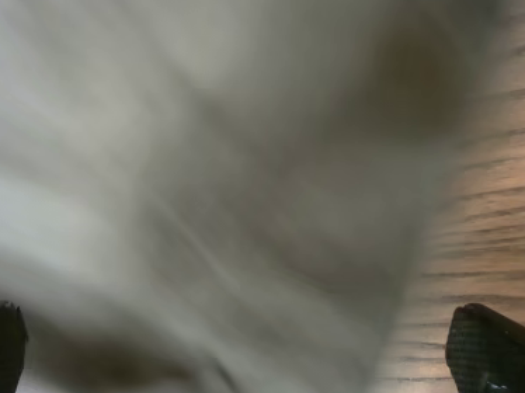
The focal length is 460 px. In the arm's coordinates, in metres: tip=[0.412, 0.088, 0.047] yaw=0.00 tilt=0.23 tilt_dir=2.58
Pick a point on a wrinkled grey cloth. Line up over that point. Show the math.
Wrinkled grey cloth: at (129, 97)
Going straight down, the gripper lands at: (269, 219)
Error right in the image: about -0.045 m
Error up in the image: about 0.037 m
Image right, in the arm's axes = (cos(yaw), sin(yaw)) = (cos(0.00), sin(0.00)) = (1.000, 0.000)
Image up, in the arm's axes = (-sin(yaw), cos(yaw)) = (0.000, 1.000)
Move = error right * image right + error up * image up = -0.045 * (1.000, 0.000) + 0.037 * (0.000, 1.000) = (-0.045, 0.037) m
New position = tip + move = (0.412, 0.088) + (-0.045, 0.037) = (0.367, 0.125) m
Distance to move = sqrt((-0.045)^2 + 0.037^2) = 0.058 m
Lined up already (within 0.02 m)? 0.058 >= 0.02, so no
